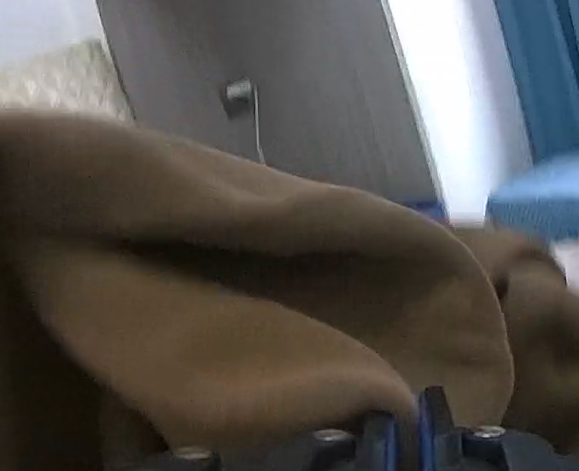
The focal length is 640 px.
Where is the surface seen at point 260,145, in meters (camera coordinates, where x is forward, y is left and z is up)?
(1.680, 0.081, 0.237)

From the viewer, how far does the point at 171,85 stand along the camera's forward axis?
4.936 ft

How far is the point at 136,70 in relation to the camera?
4.697 feet

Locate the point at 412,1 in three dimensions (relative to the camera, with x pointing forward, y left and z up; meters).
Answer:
(1.414, -0.275, 0.555)

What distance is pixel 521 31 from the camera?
1.88 metres

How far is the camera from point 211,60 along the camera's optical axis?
160.6 centimetres

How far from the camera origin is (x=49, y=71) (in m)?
1.22

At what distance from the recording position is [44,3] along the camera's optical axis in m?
1.30

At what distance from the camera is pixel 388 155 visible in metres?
1.47

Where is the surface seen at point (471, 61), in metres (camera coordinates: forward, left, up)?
(1.639, -0.483, 0.478)

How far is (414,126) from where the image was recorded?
1404mm

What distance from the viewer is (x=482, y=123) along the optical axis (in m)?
1.64
